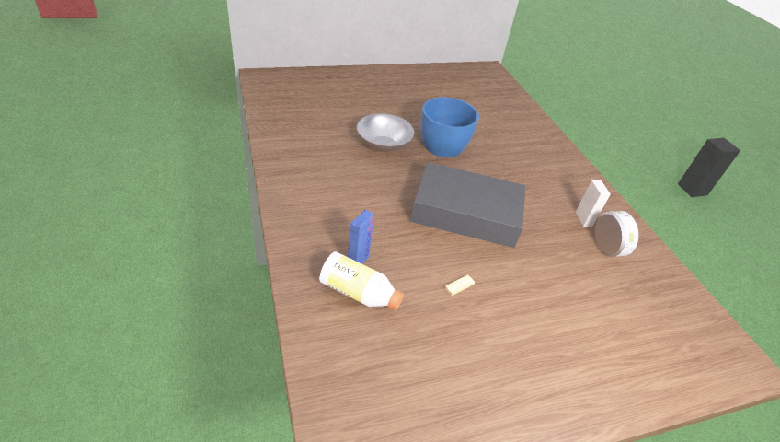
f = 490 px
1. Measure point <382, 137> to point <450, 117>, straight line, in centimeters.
16.9
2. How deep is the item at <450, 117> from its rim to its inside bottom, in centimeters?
8.7
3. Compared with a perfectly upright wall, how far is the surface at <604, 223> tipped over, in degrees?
0
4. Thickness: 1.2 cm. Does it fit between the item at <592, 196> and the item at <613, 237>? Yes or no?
yes
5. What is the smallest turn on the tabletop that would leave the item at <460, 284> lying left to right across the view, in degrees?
34
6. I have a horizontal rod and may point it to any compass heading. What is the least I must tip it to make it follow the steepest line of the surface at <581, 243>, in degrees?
0
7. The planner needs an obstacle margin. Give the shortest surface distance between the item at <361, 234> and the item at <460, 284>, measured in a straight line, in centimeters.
14.4
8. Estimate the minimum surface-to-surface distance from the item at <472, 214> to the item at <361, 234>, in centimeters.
12.5
